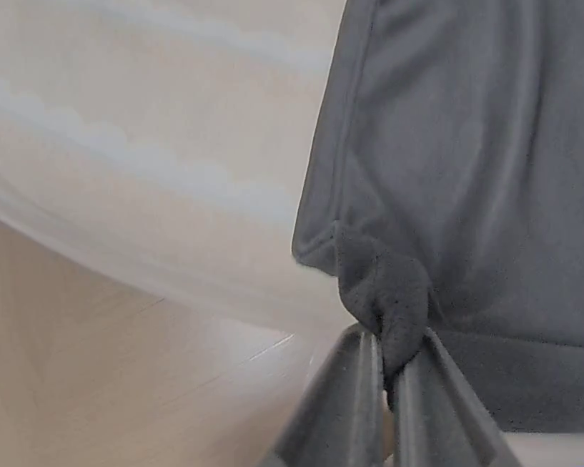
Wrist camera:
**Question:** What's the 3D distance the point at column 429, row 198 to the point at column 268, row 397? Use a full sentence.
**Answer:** In the real scene, the point at column 429, row 198 and the point at column 268, row 397 are separated by 19.9 inches, point to point.

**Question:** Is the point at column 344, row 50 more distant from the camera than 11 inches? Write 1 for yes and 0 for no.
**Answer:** 0

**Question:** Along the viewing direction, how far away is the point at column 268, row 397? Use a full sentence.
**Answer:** The camera is separated from the point at column 268, row 397 by 22.9 inches.

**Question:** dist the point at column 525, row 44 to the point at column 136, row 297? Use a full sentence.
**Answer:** Taking depth into account, the point at column 525, row 44 and the point at column 136, row 297 are 24.8 inches apart.

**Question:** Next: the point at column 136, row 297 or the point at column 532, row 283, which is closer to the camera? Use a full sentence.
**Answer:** Looking at the point at column 136, row 297 and the point at column 532, row 283, the camera sits closer to the point at column 532, row 283.

